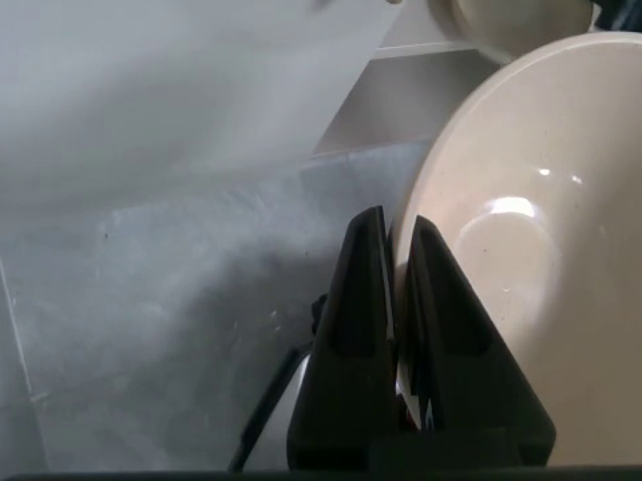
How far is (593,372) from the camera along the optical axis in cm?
15.8

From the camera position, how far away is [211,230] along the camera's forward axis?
72.4 cm

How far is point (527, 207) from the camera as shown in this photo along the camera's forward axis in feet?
0.55

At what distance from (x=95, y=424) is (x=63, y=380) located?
79 millimetres

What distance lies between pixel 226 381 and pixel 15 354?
28.7cm

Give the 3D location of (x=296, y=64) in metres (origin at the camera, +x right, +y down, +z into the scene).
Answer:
(-0.018, -0.136, 0.342)

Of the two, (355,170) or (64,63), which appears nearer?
(64,63)

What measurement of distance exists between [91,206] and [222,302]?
9.44 inches

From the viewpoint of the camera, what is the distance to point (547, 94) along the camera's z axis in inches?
5.17

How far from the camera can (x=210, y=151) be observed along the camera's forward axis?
48.0 centimetres

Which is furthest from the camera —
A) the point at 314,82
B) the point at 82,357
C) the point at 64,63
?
the point at 82,357

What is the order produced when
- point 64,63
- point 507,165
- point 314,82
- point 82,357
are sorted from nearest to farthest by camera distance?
1. point 507,165
2. point 64,63
3. point 314,82
4. point 82,357

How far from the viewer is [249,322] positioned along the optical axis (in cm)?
72.4

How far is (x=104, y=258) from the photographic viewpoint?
67.7 centimetres

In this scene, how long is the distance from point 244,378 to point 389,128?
1.495 ft

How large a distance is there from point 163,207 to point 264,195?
15.9 cm

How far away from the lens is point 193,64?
0.998 feet

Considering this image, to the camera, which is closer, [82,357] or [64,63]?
[64,63]

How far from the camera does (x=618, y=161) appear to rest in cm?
15.3

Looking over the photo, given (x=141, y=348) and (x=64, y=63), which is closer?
(x=64, y=63)

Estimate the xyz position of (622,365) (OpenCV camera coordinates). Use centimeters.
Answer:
(11.5, 4.8, 15.6)

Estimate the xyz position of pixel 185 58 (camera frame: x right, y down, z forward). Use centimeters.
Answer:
(-8.8, -11.9, 29.5)

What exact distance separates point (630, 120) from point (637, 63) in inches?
0.98
